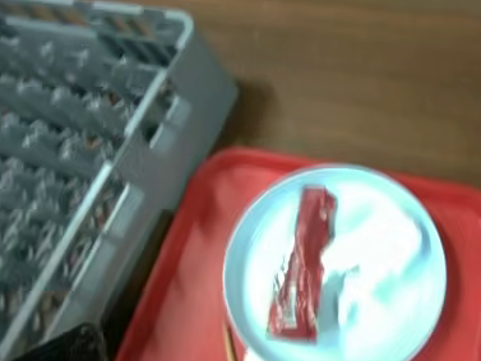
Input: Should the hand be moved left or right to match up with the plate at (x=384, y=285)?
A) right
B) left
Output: A
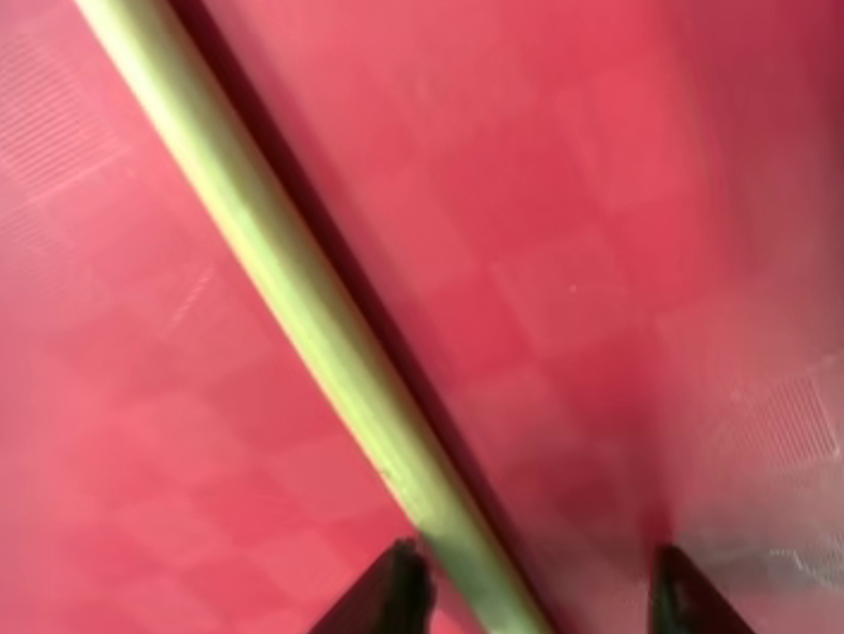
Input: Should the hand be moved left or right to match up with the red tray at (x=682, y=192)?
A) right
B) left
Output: A
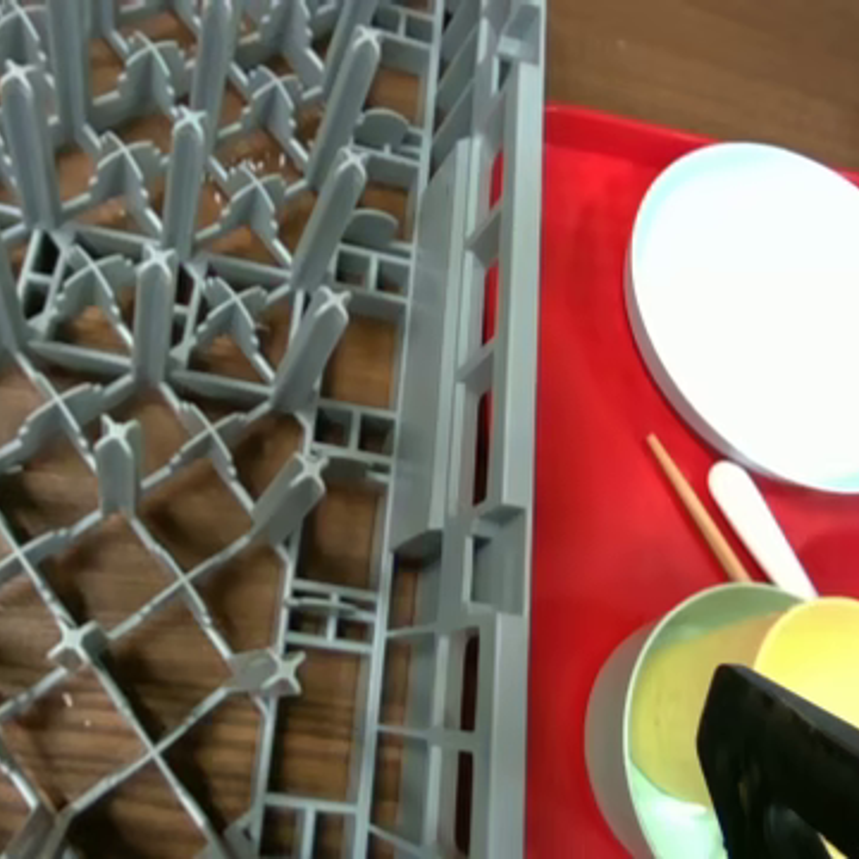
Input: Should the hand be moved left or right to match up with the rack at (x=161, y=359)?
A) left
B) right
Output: A
